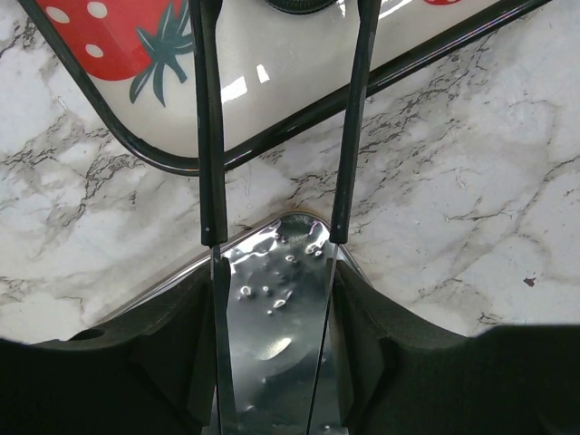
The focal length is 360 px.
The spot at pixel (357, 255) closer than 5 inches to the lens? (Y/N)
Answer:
N
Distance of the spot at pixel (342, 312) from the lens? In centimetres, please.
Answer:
10.4
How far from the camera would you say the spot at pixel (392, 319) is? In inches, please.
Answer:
3.2
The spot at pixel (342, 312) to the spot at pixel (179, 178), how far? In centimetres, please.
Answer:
12.1
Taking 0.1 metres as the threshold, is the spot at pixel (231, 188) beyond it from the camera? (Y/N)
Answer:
Y
